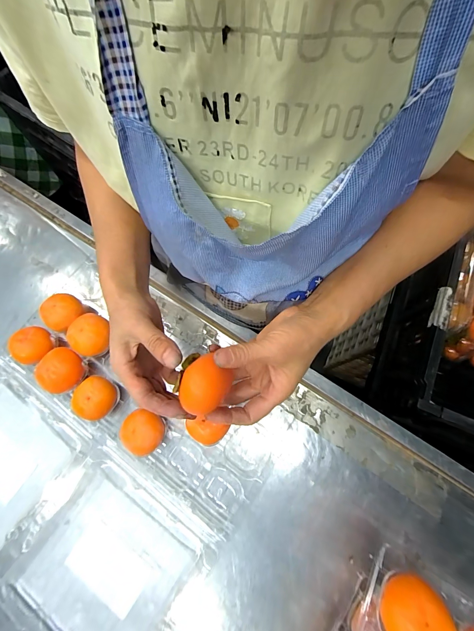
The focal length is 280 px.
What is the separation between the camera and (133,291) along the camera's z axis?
0.919 ft

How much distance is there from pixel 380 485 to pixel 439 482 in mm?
80

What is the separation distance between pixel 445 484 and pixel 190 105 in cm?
50.8

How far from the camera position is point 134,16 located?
138 millimetres

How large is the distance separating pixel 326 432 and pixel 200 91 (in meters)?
0.401

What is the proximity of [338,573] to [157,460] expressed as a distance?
0.876ft

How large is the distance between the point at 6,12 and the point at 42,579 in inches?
21.82

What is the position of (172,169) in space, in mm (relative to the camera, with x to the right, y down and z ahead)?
(-44, -98, 186)

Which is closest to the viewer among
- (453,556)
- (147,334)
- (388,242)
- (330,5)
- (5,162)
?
(330,5)

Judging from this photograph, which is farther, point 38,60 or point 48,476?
point 48,476

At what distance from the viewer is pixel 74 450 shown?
0.384 m

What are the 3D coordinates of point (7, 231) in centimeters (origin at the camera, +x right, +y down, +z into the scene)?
(-41.5, -15.3, 50.0)

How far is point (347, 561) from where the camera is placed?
0.345 m

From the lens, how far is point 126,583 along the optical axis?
0.341 meters

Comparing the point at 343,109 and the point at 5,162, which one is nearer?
the point at 343,109

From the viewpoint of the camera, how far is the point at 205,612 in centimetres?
33.1

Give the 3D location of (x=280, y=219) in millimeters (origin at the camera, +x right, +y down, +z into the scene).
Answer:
(35, -78, 223)

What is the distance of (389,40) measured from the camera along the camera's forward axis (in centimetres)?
12.2

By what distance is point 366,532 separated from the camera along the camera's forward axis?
353 mm

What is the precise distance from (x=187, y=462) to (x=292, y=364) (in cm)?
24.1

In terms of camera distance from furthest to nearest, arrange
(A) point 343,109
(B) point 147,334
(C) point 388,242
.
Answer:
(C) point 388,242 > (B) point 147,334 > (A) point 343,109

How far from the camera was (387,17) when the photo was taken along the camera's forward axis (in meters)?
0.116

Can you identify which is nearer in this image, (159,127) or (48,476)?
(159,127)
